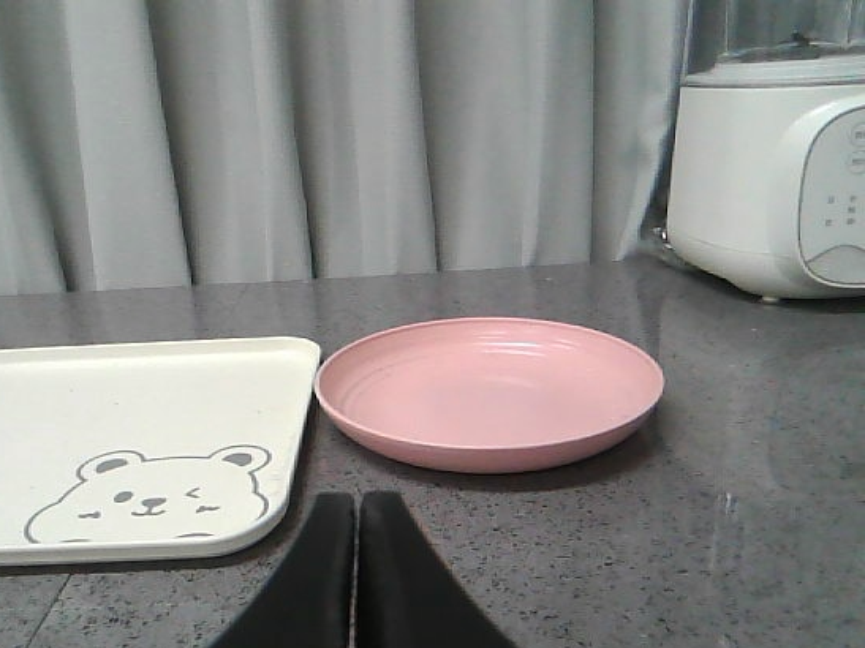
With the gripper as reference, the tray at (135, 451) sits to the left.
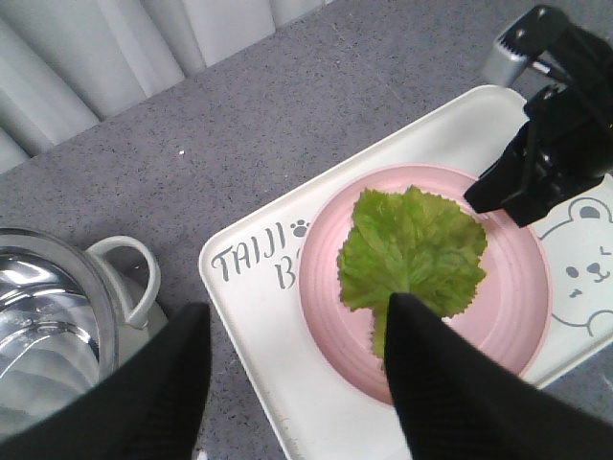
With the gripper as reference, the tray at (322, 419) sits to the right.
